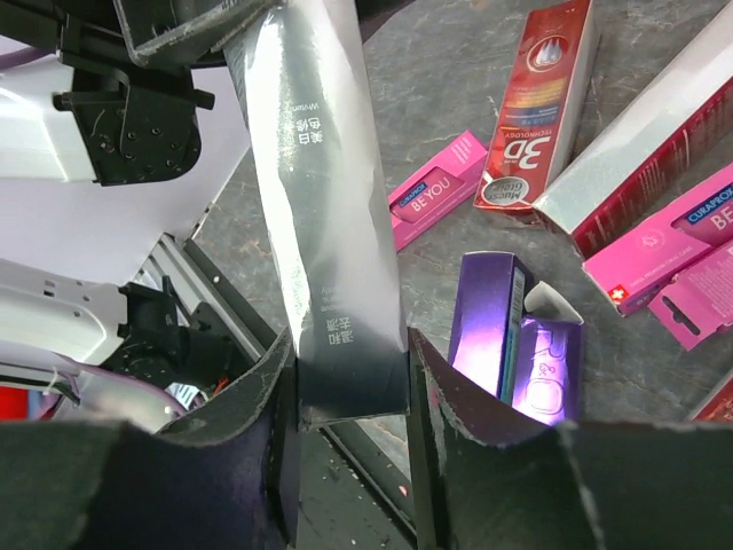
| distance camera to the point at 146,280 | 730 millimeters |
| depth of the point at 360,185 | 122 millimeters |
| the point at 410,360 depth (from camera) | 124 millimeters |
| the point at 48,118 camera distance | 242 millimeters |
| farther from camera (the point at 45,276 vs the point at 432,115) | the point at 432,115 |
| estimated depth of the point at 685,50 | 290 millimeters |
